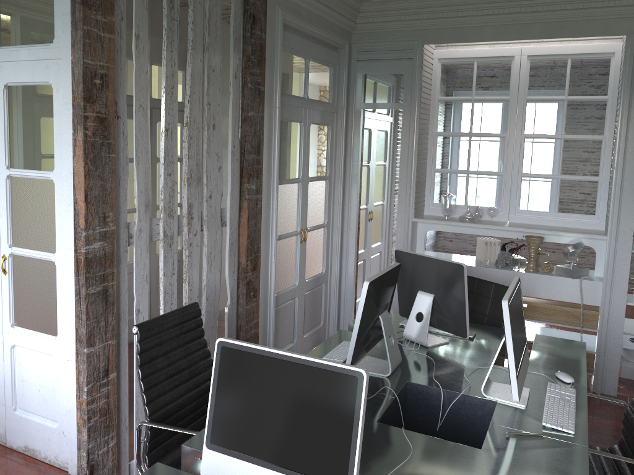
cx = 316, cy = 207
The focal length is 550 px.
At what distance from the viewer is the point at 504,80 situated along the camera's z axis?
4621 millimetres

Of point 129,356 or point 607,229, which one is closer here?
point 607,229

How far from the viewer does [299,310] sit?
442 cm

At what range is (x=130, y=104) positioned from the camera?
15.2 ft

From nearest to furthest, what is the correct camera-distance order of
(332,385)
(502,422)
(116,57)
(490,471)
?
(332,385) < (490,471) < (502,422) < (116,57)

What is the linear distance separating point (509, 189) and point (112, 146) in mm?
3367

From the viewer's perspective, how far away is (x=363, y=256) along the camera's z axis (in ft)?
18.6

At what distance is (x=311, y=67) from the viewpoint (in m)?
4.30

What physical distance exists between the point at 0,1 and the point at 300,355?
259 centimetres

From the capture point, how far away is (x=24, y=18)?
2.82m

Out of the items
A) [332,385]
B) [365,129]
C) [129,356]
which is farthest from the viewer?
[365,129]

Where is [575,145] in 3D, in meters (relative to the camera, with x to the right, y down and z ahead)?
(2.09, -0.50, 4.43)

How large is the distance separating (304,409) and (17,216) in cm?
223

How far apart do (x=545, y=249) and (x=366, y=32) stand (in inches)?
184

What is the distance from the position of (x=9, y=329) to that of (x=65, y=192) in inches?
36.9

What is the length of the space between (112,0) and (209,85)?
813 millimetres

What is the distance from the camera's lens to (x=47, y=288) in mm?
2925

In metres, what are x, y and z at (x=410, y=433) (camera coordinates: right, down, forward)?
(0.35, 0.86, 2.07)

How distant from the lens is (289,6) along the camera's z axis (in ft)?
12.4

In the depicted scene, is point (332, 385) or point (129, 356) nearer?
point (332, 385)

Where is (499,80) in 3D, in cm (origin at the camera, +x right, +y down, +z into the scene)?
(155, -107, 464)

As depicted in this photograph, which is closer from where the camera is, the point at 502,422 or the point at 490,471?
the point at 490,471

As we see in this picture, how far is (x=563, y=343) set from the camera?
10.2 feet
